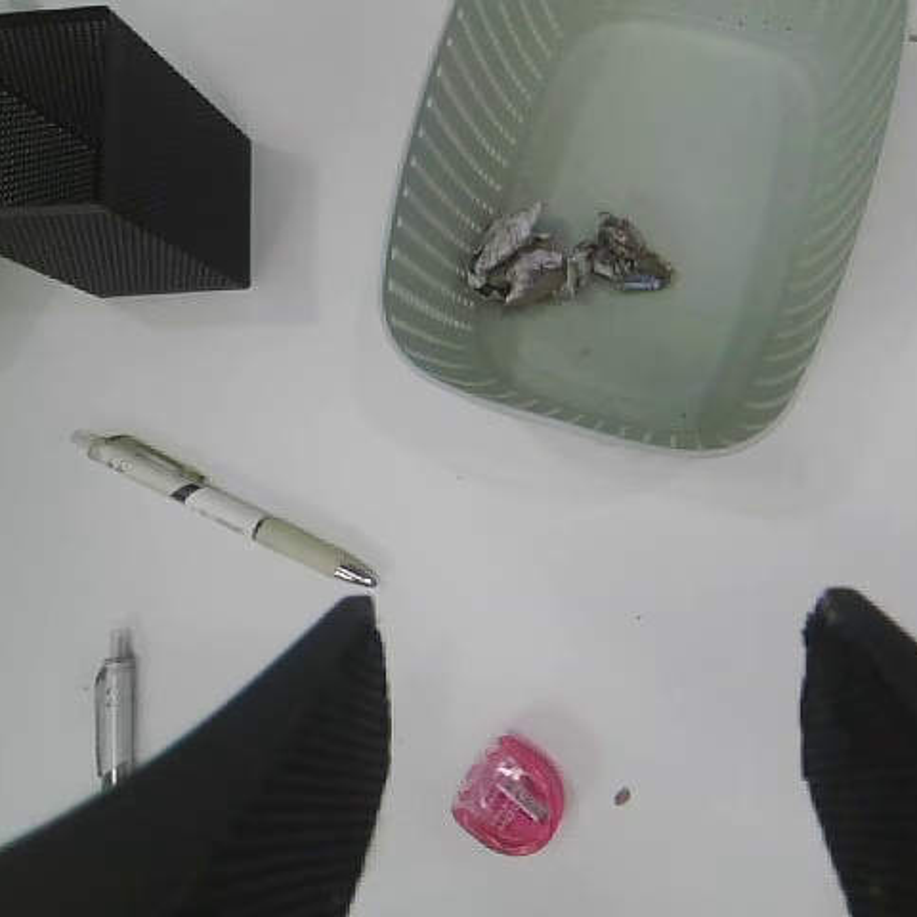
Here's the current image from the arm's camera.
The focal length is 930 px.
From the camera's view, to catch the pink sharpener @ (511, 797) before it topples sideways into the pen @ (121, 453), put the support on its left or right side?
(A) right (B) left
(B)
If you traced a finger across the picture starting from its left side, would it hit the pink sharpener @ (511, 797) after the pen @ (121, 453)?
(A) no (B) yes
(B)
